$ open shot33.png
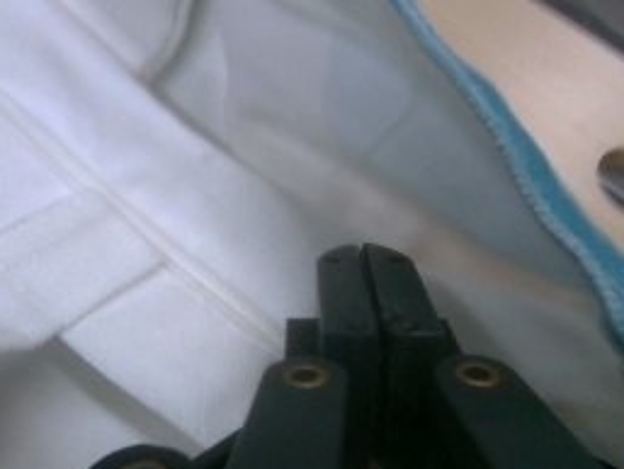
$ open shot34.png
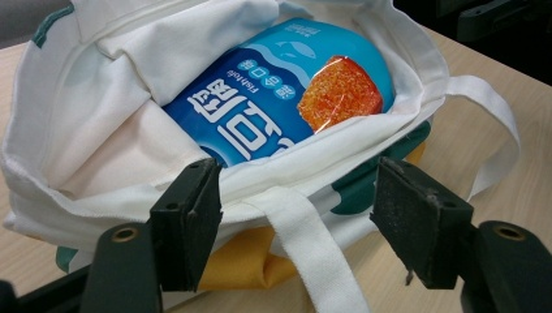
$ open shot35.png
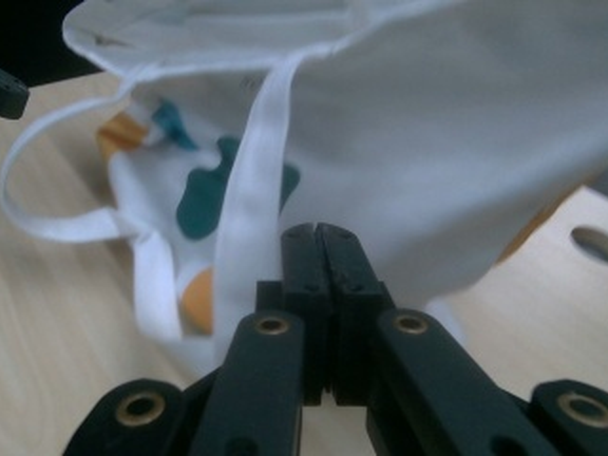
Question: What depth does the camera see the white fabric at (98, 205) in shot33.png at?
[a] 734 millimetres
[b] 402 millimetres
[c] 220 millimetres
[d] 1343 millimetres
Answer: c

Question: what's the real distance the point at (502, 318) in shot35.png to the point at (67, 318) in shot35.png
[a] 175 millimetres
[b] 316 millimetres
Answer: b

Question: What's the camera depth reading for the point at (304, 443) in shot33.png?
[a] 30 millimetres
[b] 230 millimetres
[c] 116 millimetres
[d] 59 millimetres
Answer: d

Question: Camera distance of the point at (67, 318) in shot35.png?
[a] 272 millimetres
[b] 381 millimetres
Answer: a

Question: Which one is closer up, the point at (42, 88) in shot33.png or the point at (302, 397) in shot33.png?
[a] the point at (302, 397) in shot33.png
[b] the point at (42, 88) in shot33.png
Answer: a

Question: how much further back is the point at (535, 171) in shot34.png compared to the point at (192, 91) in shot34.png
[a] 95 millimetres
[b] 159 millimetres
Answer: a

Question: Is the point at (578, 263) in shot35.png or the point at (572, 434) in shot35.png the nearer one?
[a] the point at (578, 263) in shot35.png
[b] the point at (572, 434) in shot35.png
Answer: b

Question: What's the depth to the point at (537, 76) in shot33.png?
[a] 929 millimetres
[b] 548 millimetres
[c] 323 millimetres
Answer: c

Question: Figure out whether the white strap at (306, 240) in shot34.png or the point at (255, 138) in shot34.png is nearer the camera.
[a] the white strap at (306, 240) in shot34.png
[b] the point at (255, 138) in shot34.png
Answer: a

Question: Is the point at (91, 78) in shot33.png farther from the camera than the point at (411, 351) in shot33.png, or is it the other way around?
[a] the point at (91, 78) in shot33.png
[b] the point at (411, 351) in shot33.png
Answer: a

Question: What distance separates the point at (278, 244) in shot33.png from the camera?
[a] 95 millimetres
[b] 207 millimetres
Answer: b

